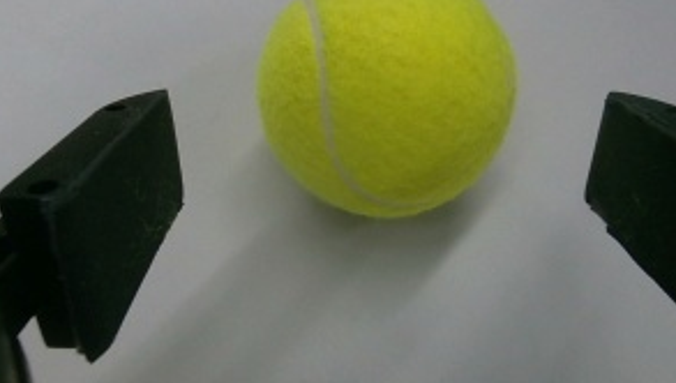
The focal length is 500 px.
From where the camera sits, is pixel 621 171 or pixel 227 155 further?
pixel 227 155

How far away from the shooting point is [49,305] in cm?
7.2

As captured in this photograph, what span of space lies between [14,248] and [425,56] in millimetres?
80

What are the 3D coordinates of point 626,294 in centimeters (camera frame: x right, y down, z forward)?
(8.7, 3.1, 15.0)

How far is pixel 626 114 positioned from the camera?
0.284ft

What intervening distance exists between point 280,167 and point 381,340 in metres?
0.060

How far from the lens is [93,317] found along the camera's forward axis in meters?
0.074

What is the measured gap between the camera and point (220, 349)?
13.3 centimetres

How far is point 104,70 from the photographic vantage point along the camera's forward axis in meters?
0.169

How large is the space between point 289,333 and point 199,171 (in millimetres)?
56

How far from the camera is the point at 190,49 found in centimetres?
17.5

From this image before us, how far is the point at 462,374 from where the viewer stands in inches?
5.34

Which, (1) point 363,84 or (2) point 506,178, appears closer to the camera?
(1) point 363,84

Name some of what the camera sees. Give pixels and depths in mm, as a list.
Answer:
- ball [388, 86]: 104 mm

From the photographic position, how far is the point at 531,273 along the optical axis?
150mm

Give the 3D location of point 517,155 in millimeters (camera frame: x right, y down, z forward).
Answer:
(61, -12, 167)

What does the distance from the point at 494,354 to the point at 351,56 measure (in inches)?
3.56
